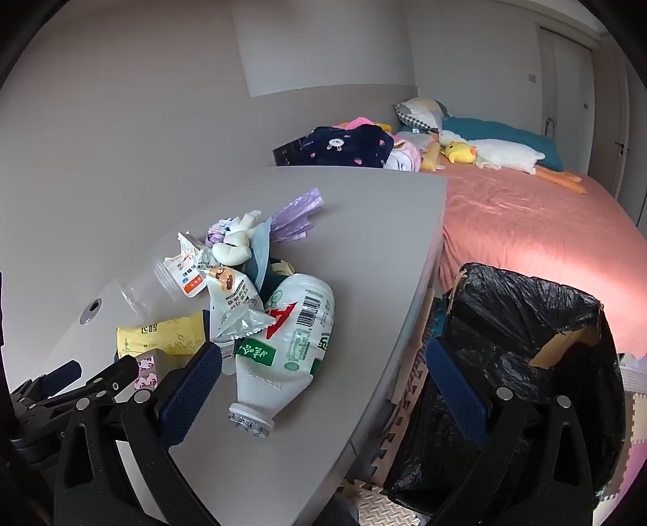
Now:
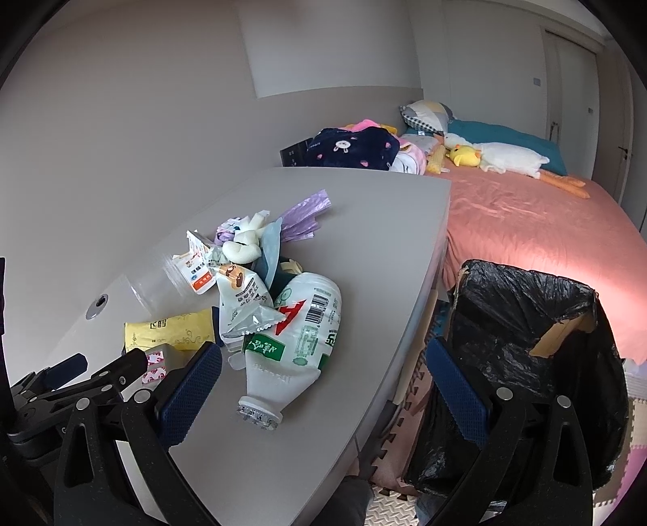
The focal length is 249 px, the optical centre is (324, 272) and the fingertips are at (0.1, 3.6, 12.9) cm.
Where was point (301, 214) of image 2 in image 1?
[293, 213]
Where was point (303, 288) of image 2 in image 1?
[295, 290]
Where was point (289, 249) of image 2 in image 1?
[281, 250]
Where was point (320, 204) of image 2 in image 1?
[312, 202]
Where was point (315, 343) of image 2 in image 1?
[307, 347]
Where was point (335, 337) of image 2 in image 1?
[327, 340]
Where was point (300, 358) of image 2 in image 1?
[291, 363]
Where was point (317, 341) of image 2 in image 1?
[309, 345]
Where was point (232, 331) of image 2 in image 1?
[221, 336]
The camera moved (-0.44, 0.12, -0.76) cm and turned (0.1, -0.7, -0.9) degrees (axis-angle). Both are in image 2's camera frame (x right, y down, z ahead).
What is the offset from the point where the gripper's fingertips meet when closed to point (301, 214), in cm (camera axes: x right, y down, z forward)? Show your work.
Same point in image 1: (293, 213)
Lens distortion: small
Corrected for the turn = (293, 213) rotated by (-0.1, 0.7, 0.9) degrees = (297, 213)
Parallax in x = 297 - 301 = -4 px, too small to triangulate
Depth ~ 33.2 cm
Right of the camera ~ -3.1 cm
Down from the camera ~ -7.9 cm
From the fingertips = (right, down, depth) - fingertips = (-3.1, -7.9, 33.2) - (0.1, 3.6, 12.9) = (-3.2, -11.5, 20.3) cm
Between the fingers? no
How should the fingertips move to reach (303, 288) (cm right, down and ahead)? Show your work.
Same point in image 1: (295, 290)
Lens distortion: small
Corrected for the turn = (295, 290) rotated by (-0.1, 0.7, 0.9) degrees = (298, 290)
Parallax in x = 298 - 303 = -5 px, too small to triangulate
Depth ~ 21.6 cm
Right of the camera = (x - centre x) * depth / focal length = (303 - 324) * 21.6 / 249 = -1.8 cm
Down from the camera = (y - centre y) * depth / focal length = (288 - 272) * 21.6 / 249 = 1.4 cm
From the fingertips = (right, down, depth) - fingertips = (-1.8, 1.4, 21.6) - (0.1, 3.6, 12.9) = (-1.9, -2.2, 8.7) cm
Between the fingers? no
